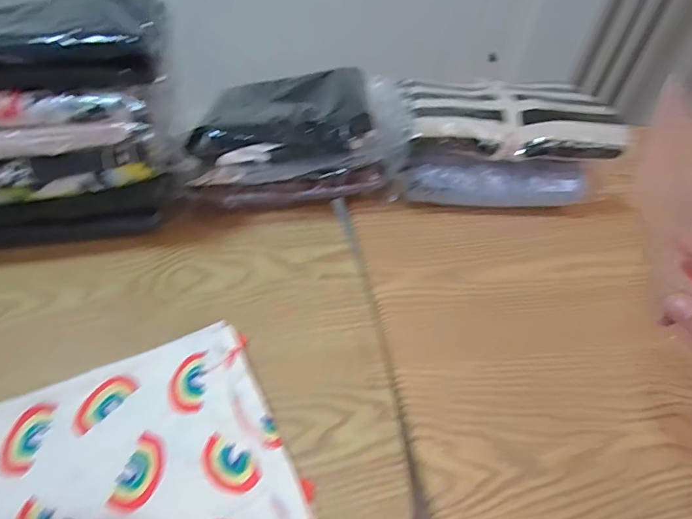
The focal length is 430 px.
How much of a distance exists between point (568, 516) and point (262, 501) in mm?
223

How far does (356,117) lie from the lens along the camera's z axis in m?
0.492

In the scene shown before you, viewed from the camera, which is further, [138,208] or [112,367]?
[138,208]

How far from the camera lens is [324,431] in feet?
1.179

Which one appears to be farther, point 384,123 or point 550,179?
point 550,179

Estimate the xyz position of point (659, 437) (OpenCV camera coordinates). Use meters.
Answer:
(0.254, 0.146, 0.374)

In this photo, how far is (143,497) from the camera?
291 millimetres

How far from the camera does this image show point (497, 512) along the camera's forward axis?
323mm

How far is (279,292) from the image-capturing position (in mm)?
459

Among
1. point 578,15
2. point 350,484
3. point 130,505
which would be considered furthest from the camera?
point 578,15

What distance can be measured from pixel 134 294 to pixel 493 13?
6.973 feet

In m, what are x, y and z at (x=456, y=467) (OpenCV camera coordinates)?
(0.084, 0.162, 0.342)

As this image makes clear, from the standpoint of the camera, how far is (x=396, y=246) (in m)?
0.517

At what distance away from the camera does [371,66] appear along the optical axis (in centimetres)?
134.7

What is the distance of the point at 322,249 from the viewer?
1.680 feet

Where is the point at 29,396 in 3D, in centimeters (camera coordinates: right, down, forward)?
(-26.7, 11.6, 33.6)

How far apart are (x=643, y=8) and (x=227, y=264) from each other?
4.850 feet

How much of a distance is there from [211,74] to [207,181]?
753 mm

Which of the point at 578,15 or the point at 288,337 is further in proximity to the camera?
the point at 578,15

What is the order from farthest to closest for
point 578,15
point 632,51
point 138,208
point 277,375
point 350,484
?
1. point 578,15
2. point 632,51
3. point 138,208
4. point 277,375
5. point 350,484

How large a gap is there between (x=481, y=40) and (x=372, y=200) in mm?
1826

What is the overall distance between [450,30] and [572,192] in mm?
1038

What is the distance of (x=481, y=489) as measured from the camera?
13.07 inches
